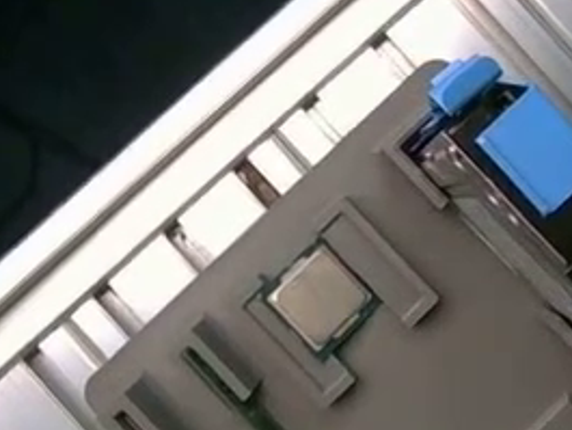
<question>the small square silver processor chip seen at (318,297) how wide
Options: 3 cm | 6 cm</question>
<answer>3 cm</answer>
